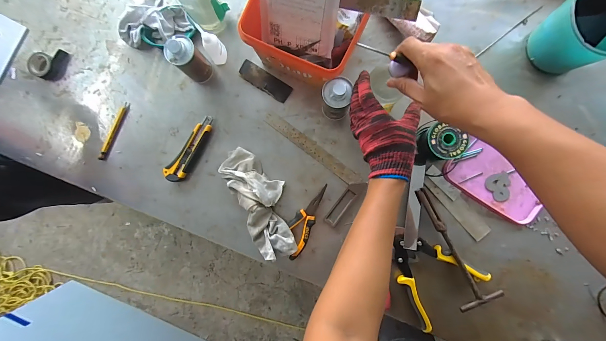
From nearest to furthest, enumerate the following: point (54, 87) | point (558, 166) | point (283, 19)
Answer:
1. point (558, 166)
2. point (283, 19)
3. point (54, 87)

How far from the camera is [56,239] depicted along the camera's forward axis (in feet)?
4.24

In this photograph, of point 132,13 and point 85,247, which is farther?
point 85,247

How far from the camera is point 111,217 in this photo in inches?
52.73

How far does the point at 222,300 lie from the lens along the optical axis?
4.231 feet

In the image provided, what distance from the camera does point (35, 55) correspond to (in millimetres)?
552

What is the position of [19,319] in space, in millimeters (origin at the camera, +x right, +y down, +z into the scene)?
(-1150, 605, 1047)

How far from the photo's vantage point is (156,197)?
1.775 feet

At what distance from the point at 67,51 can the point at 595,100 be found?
1.09 m

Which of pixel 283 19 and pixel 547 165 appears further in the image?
pixel 283 19

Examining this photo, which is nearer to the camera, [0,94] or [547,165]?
[547,165]

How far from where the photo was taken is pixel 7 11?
0.58 meters

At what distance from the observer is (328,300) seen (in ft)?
1.05

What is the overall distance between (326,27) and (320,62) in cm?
6.8

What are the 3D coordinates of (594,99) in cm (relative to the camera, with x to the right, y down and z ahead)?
(56.3, -13.6, 49.9)

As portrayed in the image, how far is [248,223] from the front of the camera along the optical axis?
0.51 meters

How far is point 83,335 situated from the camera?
1.16 meters

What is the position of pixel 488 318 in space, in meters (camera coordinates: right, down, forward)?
(0.351, 0.280, 0.491)

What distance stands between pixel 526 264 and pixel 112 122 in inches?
34.85

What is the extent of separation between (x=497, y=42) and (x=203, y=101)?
0.61m

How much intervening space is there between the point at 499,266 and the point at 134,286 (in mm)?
1519

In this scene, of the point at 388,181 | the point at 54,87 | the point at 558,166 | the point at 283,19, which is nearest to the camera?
the point at 558,166

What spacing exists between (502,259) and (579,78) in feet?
1.24
